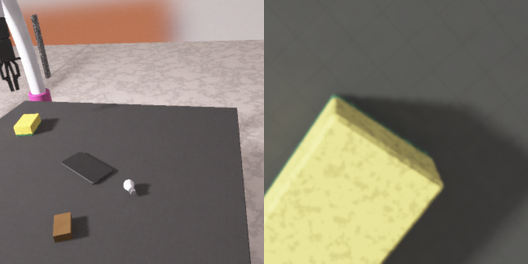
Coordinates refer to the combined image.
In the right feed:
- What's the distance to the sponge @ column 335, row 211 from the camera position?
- Roughly 23.6 cm
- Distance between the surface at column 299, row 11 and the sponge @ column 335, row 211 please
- Roughly 8.9 cm
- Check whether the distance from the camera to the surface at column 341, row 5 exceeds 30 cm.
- No
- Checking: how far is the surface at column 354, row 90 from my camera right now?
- Roughly 25.8 cm
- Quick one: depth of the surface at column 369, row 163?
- Roughly 23.1 cm
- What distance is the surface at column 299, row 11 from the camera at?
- Roughly 24.5 cm
